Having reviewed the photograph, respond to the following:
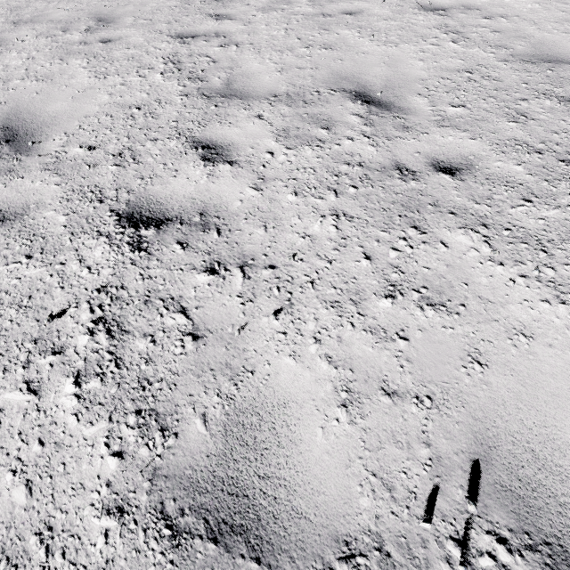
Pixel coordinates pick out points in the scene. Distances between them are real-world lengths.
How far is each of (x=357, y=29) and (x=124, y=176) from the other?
427 cm

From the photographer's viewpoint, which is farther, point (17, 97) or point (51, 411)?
point (17, 97)

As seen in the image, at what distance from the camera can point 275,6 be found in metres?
5.29

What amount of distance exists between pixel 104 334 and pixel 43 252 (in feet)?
3.40

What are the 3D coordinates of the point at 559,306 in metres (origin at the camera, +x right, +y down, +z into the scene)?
(1.82, 0.14, 1.88)

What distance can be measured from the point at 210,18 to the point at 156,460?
6.87 metres

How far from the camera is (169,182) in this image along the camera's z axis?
2725mm

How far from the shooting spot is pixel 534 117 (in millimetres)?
3004

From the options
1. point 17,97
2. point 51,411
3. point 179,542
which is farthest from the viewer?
point 17,97

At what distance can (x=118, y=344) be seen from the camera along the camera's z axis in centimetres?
189

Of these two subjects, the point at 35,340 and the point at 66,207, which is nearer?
the point at 35,340

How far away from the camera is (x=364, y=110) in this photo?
10.5 feet

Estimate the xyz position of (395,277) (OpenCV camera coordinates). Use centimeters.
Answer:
(80, -5, 206)

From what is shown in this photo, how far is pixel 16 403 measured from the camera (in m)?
1.73

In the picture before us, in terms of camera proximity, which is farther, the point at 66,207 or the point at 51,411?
the point at 66,207

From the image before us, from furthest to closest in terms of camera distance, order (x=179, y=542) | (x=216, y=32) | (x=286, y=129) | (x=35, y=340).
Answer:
1. (x=216, y=32)
2. (x=286, y=129)
3. (x=35, y=340)
4. (x=179, y=542)

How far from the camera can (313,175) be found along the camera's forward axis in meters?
2.67

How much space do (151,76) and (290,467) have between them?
4.93m

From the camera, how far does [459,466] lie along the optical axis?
1.48 meters

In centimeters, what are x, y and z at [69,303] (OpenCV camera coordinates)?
(-156, 13, 206)

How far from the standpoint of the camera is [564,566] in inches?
50.1

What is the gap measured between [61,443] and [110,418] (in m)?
0.27

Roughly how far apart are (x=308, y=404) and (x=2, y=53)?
24.0 feet
